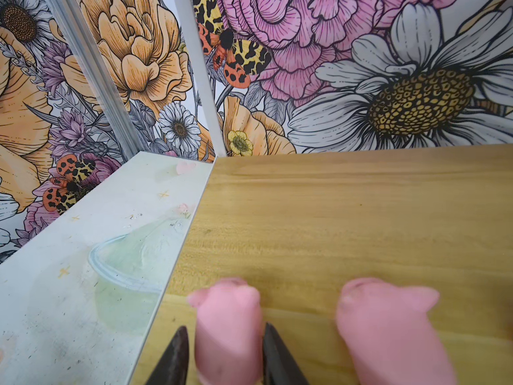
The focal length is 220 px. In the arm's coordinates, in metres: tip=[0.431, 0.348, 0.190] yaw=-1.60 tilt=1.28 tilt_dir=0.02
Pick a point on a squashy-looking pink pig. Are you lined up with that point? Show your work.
Squashy-looking pink pig: at (228, 347)
Spot straight below the gripper: (222, 337)
Offset right in the image: about 0.004 m
Offset up in the image: about -0.006 m
Image right, in the arm's axes = (cos(yaw), sin(yaw)) = (cos(-1.60), sin(-1.60)) = (-0.029, -1.000)
Image up, in the arm's axes = (-sin(yaw), cos(yaw)) = (1.000, -0.029)
Move = offset right * image right + offset up * image up = 0.004 * (-0.029, -1.000) + (-0.006) * (1.000, -0.029) = (-0.006, -0.004) m
Target = tip + move = (0.431, 0.348) + (-0.006, -0.004) = (0.425, 0.344) m
Length of the move = sqrt((-0.006)^2 + (-0.004)^2) = 0.007 m
Lined up (within 0.02 m)? 0.007 < 0.02, so yes
